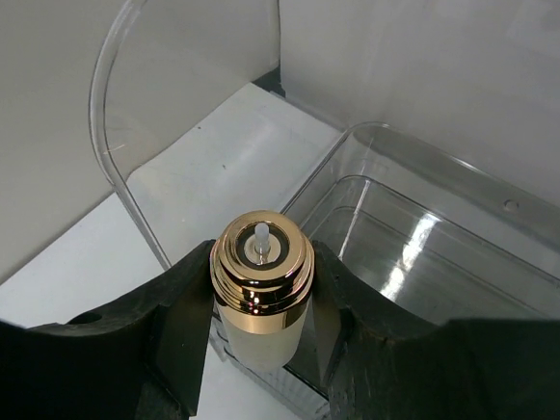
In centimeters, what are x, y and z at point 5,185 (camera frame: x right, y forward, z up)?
(-24.1, 32.6, 2.2)

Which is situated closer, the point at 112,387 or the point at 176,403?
the point at 112,387

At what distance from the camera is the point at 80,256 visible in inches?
15.47

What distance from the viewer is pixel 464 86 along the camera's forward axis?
39.2cm

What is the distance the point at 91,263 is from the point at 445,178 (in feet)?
1.130

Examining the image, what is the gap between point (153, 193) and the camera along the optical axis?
1.430 feet

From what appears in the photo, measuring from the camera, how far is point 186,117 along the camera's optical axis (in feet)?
1.537

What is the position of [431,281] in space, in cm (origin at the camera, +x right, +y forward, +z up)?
(14.2, 35.5, -6.7)

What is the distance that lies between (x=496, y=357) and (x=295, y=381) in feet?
0.624

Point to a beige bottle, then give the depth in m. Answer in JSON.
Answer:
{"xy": [262, 264], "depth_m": 0.113}

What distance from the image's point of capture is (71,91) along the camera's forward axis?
12.88 inches

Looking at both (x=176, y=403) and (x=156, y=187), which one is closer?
(x=176, y=403)

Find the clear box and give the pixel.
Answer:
[424, 249]

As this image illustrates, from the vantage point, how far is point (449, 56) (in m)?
0.380

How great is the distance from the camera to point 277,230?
4.78 inches

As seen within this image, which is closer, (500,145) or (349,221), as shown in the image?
(349,221)

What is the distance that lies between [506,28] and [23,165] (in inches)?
17.53

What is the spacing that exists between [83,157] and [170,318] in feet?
1.167

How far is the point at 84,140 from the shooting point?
369 millimetres
